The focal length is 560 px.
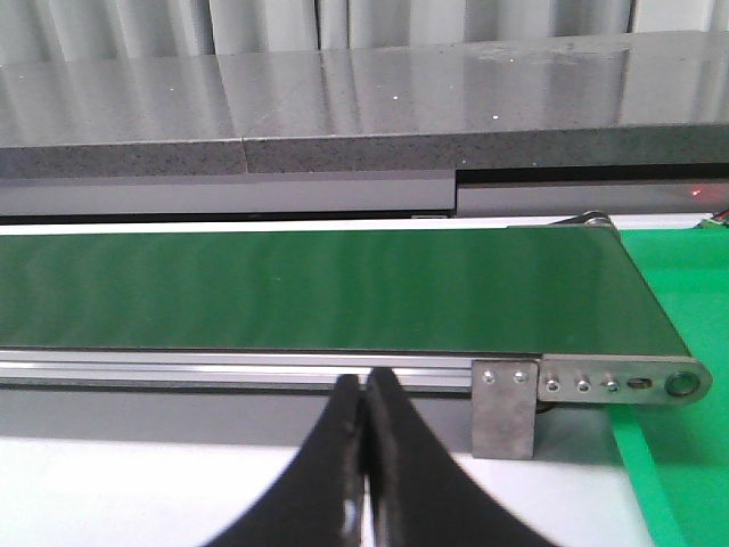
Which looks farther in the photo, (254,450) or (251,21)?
(251,21)

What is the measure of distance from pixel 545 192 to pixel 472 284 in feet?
0.907

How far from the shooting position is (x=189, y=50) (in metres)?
1.089

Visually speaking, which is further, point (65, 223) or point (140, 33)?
point (140, 33)

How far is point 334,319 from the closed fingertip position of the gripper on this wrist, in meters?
0.213

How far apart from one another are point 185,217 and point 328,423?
1.943 feet

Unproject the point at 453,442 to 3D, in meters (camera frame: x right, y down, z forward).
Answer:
(0.055, 0.108, 0.335)

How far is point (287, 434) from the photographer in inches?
13.75

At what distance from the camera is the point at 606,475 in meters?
0.308

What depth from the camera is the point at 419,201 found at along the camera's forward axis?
607 millimetres

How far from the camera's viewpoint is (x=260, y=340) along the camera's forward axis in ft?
1.035

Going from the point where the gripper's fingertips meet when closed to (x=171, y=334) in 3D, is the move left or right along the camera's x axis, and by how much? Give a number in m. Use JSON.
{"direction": "left", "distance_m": 0.113}

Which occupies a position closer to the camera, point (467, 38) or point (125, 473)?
point (125, 473)

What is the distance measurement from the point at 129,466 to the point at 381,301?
0.178m

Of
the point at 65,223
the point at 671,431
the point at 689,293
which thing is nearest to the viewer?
the point at 671,431

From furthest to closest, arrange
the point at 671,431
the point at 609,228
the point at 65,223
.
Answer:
the point at 65,223 → the point at 609,228 → the point at 671,431

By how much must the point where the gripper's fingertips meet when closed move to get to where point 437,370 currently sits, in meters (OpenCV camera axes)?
(0.038, 0.027, 0.183)

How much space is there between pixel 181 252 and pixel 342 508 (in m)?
0.375

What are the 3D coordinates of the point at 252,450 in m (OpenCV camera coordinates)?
(-0.065, 0.115, 0.340)

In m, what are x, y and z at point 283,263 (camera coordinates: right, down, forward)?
(-0.054, 0.002, 0.392)

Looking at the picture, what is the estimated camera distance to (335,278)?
369 millimetres

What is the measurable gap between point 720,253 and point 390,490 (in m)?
0.492

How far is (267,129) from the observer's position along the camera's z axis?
61.0 cm

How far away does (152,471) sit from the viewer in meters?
0.331

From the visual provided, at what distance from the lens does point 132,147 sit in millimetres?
598

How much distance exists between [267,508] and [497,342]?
247 millimetres

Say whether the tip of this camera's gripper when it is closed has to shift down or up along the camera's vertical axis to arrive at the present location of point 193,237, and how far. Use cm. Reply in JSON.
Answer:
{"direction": "up", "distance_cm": 5.0}
